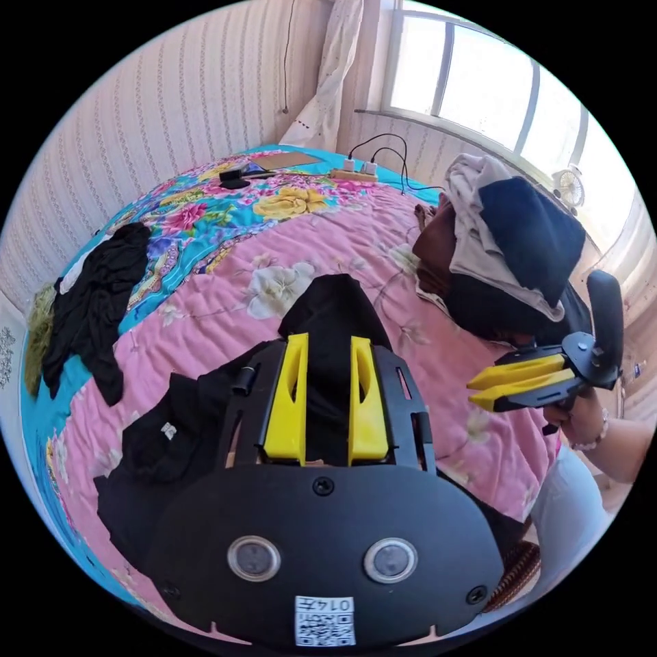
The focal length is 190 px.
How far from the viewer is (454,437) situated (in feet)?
0.71

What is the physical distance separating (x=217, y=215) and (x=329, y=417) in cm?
59.6

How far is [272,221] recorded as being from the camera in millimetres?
425

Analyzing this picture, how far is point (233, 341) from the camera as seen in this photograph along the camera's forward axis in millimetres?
260

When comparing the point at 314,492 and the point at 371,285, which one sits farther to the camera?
the point at 371,285

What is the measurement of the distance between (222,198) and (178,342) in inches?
21.53

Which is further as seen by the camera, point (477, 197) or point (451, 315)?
point (451, 315)

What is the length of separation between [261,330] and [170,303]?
0.22 m

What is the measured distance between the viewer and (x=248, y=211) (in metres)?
0.45

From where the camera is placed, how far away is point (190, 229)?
0.42 meters

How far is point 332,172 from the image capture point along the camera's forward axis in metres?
0.62

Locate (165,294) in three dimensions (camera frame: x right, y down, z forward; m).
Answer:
(-0.344, -0.085, 0.308)

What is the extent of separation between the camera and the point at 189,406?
18.8cm

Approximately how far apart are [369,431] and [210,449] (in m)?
0.23

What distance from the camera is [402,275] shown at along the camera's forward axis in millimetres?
349

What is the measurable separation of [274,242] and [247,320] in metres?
0.20

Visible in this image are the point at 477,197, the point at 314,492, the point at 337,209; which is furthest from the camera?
the point at 337,209

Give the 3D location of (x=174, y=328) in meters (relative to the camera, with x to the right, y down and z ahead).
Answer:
(-0.269, -0.011, 0.265)

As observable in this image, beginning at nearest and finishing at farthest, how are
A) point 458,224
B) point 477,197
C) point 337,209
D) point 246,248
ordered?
point 477,197 < point 458,224 < point 246,248 < point 337,209

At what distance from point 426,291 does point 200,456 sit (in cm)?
44.9

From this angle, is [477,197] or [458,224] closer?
[477,197]

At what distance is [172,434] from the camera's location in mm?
183

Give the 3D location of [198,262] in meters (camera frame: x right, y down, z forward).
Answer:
(-0.303, -0.166, 0.360)
